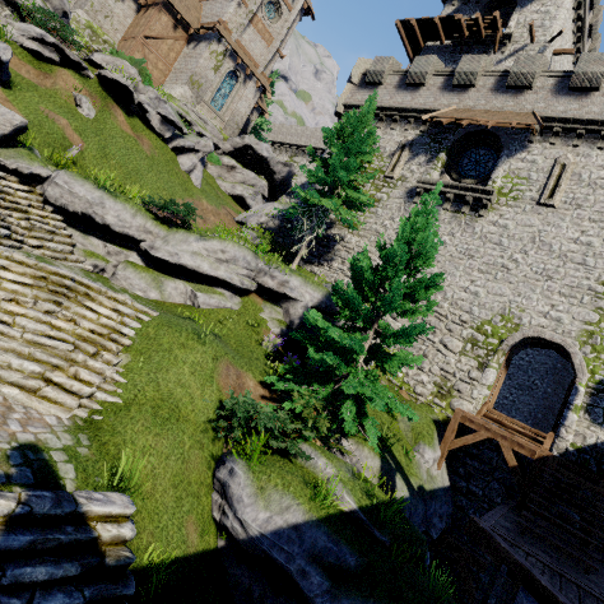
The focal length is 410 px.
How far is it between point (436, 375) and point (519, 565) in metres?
9.92

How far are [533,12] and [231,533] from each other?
119 ft

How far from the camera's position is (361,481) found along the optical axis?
9313mm

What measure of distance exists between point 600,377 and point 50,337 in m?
17.4

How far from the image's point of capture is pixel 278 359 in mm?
13683

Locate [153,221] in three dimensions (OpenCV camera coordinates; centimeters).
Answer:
(-496, -278, 1434)

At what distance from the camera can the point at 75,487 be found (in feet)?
21.4

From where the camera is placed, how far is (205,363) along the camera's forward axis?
1035 cm

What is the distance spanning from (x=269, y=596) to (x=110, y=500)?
3577mm

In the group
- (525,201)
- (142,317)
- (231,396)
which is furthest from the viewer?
(525,201)

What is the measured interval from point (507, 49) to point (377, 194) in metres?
16.6

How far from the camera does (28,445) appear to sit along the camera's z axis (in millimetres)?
6739

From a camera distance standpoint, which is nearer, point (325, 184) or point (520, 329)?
point (520, 329)

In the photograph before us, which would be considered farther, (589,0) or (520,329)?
(589,0)

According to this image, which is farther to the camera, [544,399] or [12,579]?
[544,399]

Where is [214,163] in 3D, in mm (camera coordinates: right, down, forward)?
(-6162, -10032, 29826)

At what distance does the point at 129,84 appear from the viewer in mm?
20733

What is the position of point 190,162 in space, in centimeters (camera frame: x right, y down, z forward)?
(-655, -840, 2488)

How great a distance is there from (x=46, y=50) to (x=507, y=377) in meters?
35.4

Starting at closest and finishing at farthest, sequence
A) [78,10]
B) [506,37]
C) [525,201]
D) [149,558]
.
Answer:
[149,558]
[525,201]
[506,37]
[78,10]

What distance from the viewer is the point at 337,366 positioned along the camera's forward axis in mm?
10353

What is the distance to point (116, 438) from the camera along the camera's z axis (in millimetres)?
7983

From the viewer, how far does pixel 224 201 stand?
28.5m
